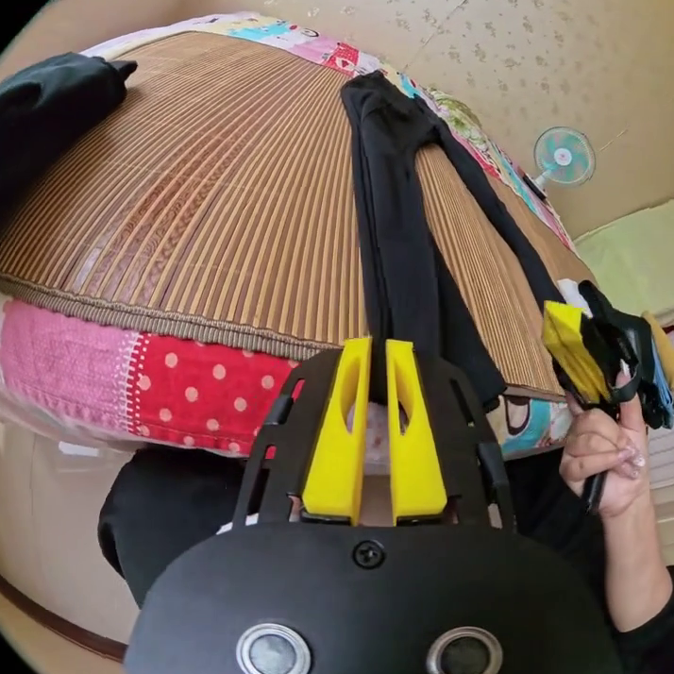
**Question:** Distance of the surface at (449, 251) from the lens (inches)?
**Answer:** The surface at (449, 251) sits about 14.4 in away.

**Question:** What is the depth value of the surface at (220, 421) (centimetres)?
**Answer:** Maybe 17.2 cm.

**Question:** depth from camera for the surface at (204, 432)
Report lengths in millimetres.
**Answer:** Roughly 170 mm.

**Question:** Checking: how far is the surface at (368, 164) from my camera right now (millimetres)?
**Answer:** Approximately 337 mm.

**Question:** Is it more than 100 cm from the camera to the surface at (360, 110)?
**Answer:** no

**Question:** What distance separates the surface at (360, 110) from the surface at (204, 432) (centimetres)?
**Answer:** Close to 61.4 cm.

